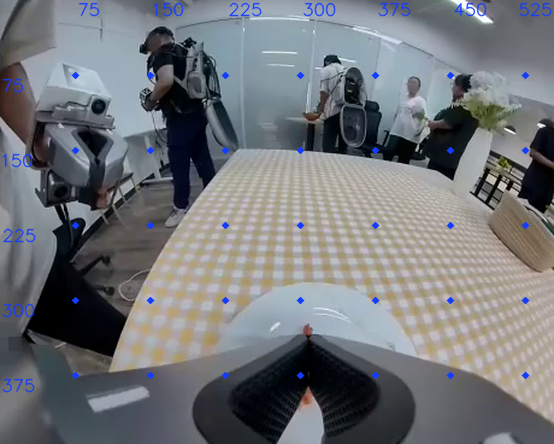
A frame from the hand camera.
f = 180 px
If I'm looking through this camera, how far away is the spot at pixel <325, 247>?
about 215 millimeters

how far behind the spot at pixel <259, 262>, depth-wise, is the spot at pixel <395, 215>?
about 81 millimeters

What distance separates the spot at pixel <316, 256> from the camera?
about 201 millimeters

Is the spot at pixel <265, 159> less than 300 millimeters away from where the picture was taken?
no

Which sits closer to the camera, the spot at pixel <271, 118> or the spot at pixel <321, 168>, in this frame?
the spot at pixel <321, 168>

